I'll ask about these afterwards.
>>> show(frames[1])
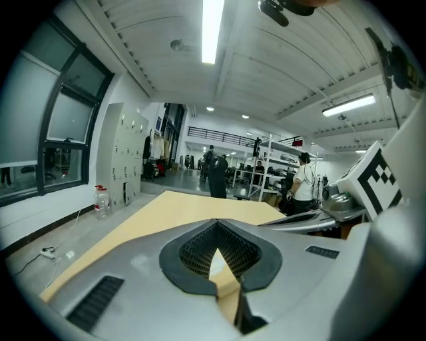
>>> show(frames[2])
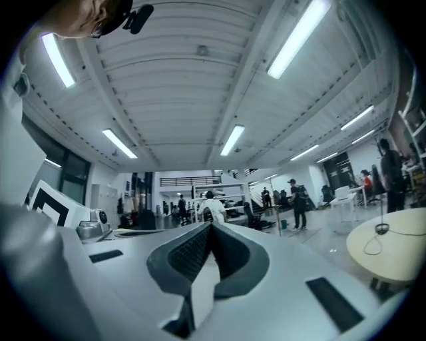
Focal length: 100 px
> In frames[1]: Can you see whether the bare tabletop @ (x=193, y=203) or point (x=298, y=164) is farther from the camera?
point (x=298, y=164)
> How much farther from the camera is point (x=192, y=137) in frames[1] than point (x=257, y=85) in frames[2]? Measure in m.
3.51 m
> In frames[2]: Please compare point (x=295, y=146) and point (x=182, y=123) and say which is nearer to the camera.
point (x=182, y=123)
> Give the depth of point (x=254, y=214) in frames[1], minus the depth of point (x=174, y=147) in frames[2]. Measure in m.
-2.11 m
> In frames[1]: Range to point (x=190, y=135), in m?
4.71 m
